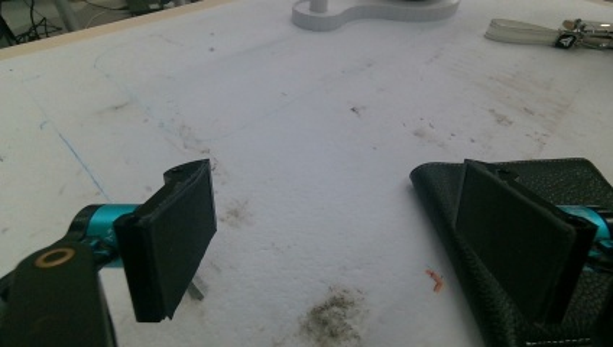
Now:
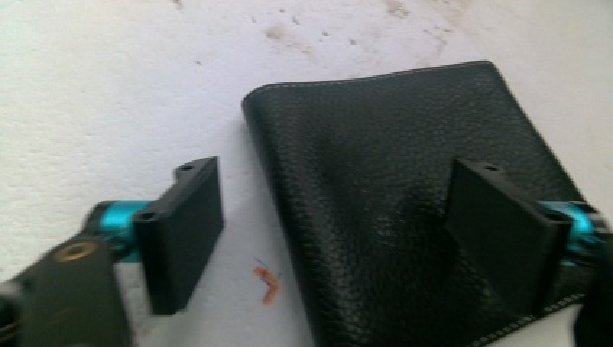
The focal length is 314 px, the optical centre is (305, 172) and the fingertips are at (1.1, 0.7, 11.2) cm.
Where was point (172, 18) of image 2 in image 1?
[355, 122]
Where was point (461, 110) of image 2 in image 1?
[565, 189]
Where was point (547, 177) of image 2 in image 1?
out of view
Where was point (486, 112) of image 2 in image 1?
[586, 192]
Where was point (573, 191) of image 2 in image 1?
out of view
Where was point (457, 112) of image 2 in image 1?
[562, 189]
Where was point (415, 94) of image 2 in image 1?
[528, 175]
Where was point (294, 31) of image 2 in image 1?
[431, 132]
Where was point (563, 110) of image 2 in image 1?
out of view
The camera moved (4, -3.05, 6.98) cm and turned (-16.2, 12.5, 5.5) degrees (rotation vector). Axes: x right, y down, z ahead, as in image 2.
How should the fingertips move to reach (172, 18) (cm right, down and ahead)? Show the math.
In image 1: (355, 122)
Lens distortion: small
With the camera's turn undone = (355, 122) rotated by (16.2, -12.5, -5.5) degrees = (277, 23)
Parallax in x = 277 - 172 = 105 px
Pixels from centre = 277 - 305 = -28 px
Depth = (focal length * move right - pixels from centre * move ahead) / parallax = (314 * 4 - (-28) * 6.98) / 105 = (1256 - (-195.44)) / 105 = 1451.44 / 105 = 13.8 cm
Right of the camera = (x - centre x) * depth / focal length = (172 - 305) * 13.8 / 314 = -5.8 cm
Down from the camera = (y - centre y) * depth / focal length = (18 - 172) * 13.8 / 314 = -6.8 cm
Offset = (right, down, depth) - fingertips = (-5.8, -6.8, 13.8) - (1.1, 0.7, 11.2) = (-6.9, -7.5, 2.6) cm
Between the fingers? no
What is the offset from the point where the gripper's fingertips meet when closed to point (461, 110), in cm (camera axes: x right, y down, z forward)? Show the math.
In image 1: (565, 189)
Lens distortion: small
With the camera's turn undone = (565, 189) rotated by (16.2, -12.5, -5.5) degrees = (468, 83)
Parallax in y = 83 - 110 = -27 px
Pixels from centre = 83 - 172 = -89 px
Depth = (focal length * move down - pixels from centre * move ahead) / parallax = (314 * (-3.05) - (-89) * 6.98) / (-27) = (-957.7 - (-621.22)) / (-27) = -336.48 / (-27) = 12.5 cm
Right of the camera = (x - centre x) * depth / focal length = (461 - 305) * 12.5 / 314 = 6.2 cm
Down from the camera = (y - centre y) * depth / focal length = (110 - 172) * 12.5 / 314 = -2.5 cm
Offset = (right, down, depth) - fingertips = (6.2, -2.5, 12.5) - (1.1, 0.7, 11.2) = (5.1, -3.2, 1.3) cm
Between the fingers? no
